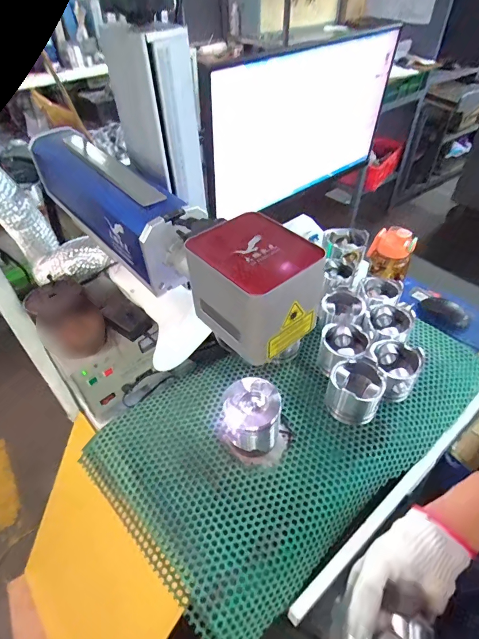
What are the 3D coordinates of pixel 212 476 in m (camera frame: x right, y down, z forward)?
(-0.044, 0.257, 0.622)

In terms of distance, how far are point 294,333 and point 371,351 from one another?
35.4 centimetres

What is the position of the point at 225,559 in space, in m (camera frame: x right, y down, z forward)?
(-0.020, 0.341, 0.540)

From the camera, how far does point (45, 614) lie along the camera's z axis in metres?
1.12

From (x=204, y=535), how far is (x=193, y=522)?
0.081 feet

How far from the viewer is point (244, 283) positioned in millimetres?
340

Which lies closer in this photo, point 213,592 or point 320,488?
point 213,592

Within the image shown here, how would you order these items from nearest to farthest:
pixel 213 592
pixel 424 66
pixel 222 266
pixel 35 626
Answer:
pixel 222 266 < pixel 213 592 < pixel 35 626 < pixel 424 66

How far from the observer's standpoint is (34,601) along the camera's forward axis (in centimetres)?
113.3

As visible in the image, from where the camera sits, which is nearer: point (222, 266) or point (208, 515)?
point (222, 266)

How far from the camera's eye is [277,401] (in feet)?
2.05

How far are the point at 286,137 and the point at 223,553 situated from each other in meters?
1.20

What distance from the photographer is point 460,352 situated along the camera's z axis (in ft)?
2.75

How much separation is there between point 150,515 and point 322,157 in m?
1.16

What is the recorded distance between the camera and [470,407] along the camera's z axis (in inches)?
30.23

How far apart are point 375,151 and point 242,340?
2.59 metres

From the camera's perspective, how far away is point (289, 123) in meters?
1.20

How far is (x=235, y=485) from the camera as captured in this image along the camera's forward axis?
2.008ft

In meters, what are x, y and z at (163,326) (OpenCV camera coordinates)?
(-0.127, 0.012, 0.635)

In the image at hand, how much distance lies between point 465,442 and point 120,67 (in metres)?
1.37

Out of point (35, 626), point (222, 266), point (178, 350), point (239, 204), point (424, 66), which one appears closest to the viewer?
point (222, 266)

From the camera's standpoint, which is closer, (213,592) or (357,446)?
(213,592)

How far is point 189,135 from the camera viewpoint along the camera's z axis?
588 mm
